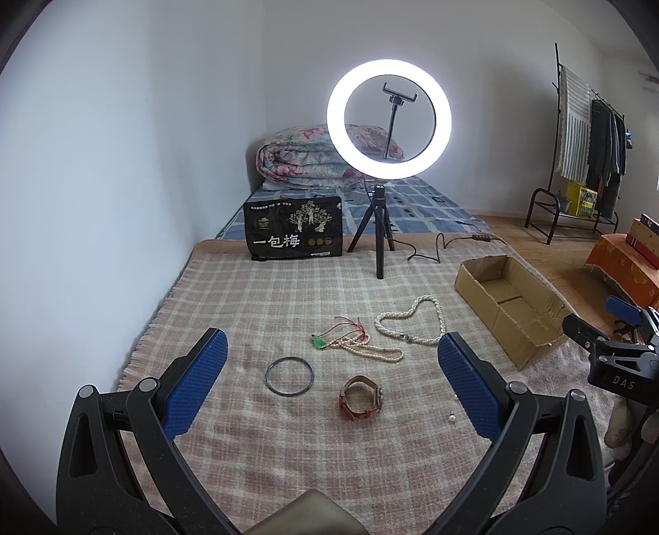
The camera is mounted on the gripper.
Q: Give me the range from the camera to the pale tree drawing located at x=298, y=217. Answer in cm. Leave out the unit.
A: 59.5
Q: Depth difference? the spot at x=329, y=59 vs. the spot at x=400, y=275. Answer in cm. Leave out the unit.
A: 72.4
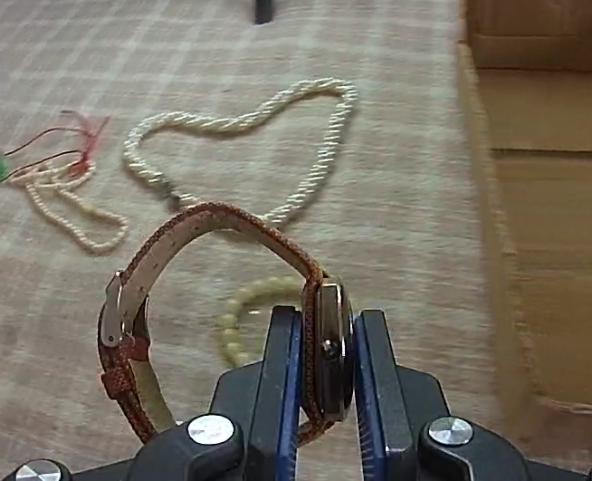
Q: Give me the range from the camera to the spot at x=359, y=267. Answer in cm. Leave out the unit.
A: 26.8
